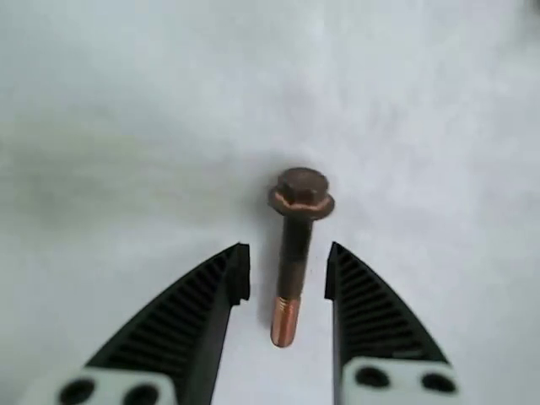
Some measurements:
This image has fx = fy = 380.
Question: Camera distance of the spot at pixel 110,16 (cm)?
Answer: Approx. 10.7 cm.

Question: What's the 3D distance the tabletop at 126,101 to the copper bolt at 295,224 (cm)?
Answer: Approx. 6.5 cm.

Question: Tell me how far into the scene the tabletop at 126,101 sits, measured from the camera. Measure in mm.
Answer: Approx. 117 mm.

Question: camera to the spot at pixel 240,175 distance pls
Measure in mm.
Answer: Approx. 128 mm.

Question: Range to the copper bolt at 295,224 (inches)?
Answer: Approx. 4.9 in.

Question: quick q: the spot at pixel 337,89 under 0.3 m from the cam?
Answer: Yes.

